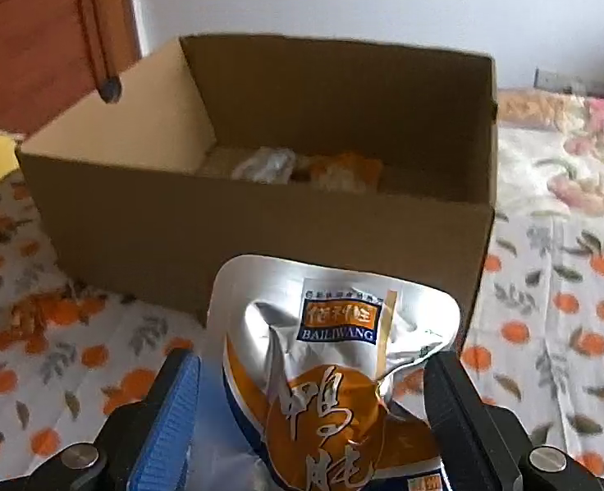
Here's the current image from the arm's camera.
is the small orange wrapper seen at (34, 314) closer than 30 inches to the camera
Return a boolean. True
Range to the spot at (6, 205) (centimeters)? 47.2 centimeters from the camera.
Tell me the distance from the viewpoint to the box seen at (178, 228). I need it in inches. Depth: 11.4 inches.
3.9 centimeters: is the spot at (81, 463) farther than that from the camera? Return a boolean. True
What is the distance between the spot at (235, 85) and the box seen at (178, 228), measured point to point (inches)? ~9.4 inches
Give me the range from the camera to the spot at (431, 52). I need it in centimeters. Roughly 39.4 centimeters.
